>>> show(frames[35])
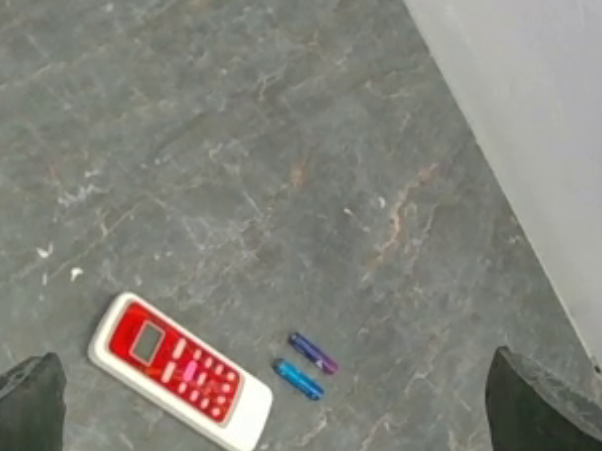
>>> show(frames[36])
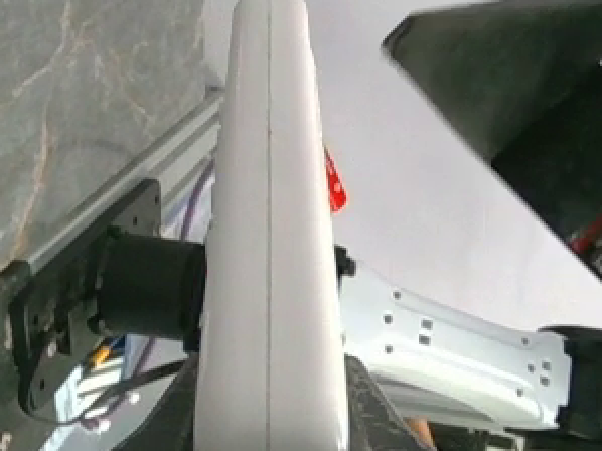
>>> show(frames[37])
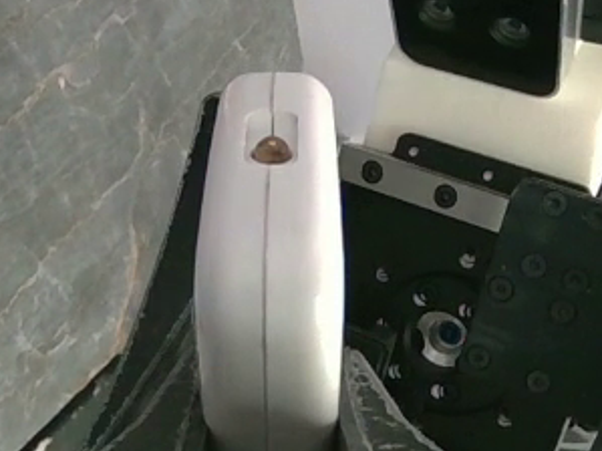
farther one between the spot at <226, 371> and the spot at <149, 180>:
spot at <149, 180>
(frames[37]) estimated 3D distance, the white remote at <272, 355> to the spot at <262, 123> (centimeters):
3.3
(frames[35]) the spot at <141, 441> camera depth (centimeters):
55.3
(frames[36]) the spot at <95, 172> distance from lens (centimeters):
53.5
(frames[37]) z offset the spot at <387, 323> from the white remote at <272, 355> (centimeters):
12.6
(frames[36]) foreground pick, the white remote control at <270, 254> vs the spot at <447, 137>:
white remote control at <270, 254>
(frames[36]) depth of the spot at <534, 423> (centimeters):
57.4
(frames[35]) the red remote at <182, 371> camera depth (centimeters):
57.2
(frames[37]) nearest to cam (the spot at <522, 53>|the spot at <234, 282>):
spot at <234, 282>
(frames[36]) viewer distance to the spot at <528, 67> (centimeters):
26.5
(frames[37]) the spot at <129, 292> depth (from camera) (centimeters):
49.6
